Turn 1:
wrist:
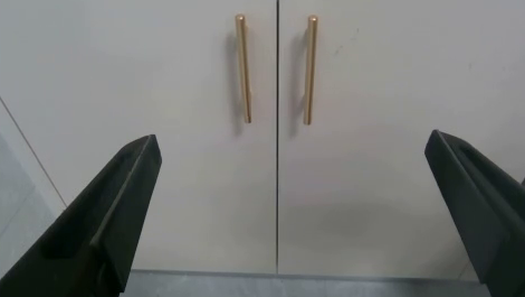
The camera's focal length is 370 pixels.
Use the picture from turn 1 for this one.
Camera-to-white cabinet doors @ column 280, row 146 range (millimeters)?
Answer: Approximately 486 millimeters.
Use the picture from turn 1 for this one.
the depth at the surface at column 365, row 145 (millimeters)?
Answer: Approximately 478 millimeters.
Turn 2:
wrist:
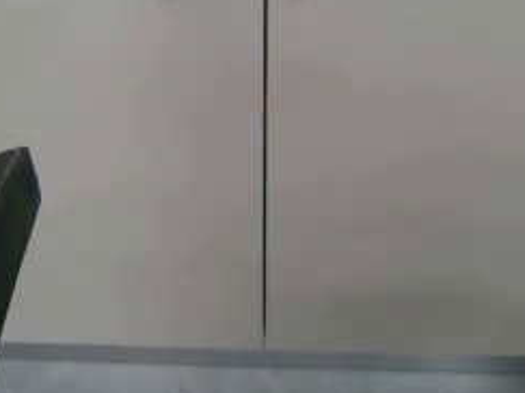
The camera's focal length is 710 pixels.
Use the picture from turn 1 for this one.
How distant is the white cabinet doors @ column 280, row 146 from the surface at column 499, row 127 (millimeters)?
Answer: Approximately 276 millimeters.
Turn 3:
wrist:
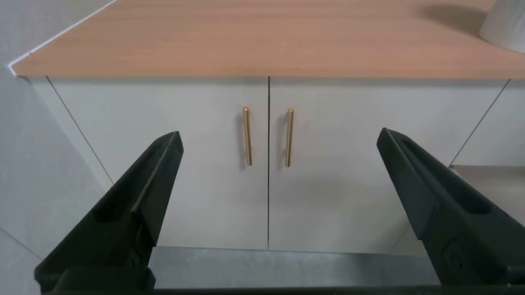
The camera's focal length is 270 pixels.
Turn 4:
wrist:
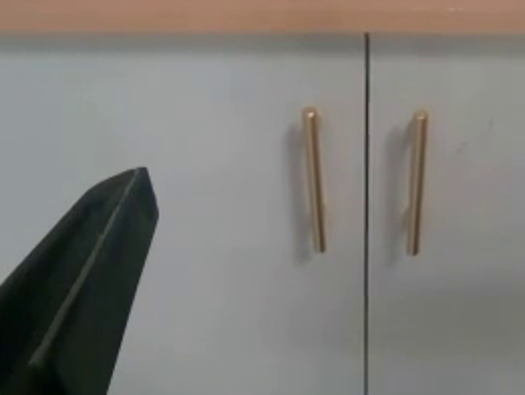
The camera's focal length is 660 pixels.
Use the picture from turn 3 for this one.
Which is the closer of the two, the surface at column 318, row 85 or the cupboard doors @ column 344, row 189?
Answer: The surface at column 318, row 85.
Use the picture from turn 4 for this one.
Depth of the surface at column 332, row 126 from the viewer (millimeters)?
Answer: Approximately 444 millimeters.
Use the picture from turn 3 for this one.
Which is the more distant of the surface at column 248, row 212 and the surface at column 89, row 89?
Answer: The surface at column 248, row 212.
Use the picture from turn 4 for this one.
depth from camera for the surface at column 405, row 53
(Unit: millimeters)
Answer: Approximately 397 millimeters.
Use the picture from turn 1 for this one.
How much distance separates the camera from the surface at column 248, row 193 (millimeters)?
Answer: Approximately 568 millimeters.
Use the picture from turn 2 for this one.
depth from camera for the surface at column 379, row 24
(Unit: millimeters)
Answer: Approximately 410 millimeters.
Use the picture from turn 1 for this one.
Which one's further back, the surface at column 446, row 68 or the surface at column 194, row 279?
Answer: The surface at column 194, row 279.
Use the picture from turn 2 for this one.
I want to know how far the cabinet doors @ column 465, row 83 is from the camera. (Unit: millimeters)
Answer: Approximately 437 millimeters.
